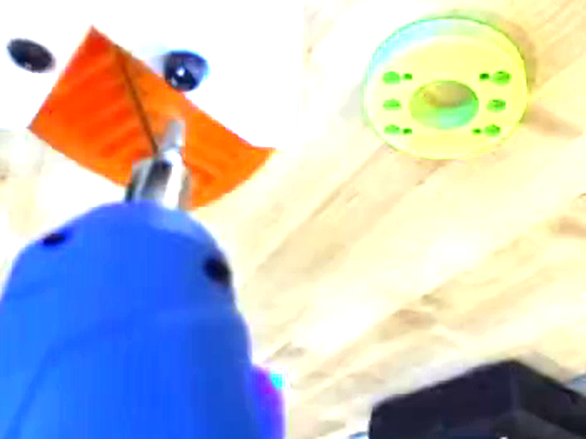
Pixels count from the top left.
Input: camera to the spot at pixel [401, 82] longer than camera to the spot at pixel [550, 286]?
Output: No.
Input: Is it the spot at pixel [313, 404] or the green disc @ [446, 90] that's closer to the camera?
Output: green disc @ [446, 90]
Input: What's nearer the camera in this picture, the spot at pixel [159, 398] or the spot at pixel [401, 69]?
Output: spot at pixel [159, 398]
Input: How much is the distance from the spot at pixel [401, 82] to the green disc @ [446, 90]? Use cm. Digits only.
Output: 3.4
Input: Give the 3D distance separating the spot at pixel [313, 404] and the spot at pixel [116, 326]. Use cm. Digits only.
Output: 74.0
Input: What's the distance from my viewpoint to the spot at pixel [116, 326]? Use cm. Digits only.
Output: 8.5
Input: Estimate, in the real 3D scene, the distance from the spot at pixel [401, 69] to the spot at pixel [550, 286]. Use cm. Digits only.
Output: 27.1
